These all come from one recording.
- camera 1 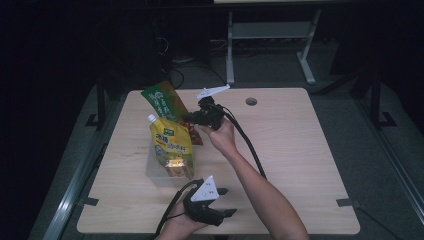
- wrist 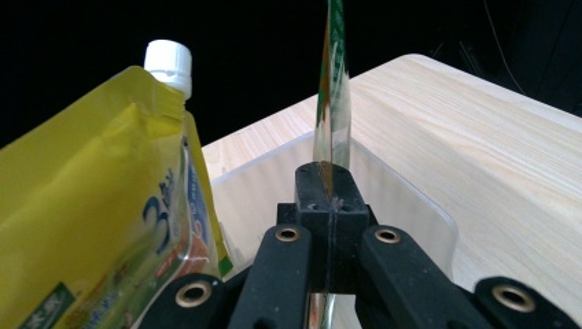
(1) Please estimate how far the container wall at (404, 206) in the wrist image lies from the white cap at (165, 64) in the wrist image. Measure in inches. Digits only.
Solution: 6.3
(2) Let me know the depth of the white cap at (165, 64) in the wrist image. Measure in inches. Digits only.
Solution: 5.1
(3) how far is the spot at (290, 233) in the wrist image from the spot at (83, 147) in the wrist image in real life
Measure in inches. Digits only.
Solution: 2.5
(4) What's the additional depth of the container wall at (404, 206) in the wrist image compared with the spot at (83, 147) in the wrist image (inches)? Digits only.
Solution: 4.3
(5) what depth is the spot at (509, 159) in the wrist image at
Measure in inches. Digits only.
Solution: 11.2
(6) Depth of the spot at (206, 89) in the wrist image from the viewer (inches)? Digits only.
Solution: 30.4
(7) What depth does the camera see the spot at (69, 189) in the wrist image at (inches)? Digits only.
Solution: 3.0
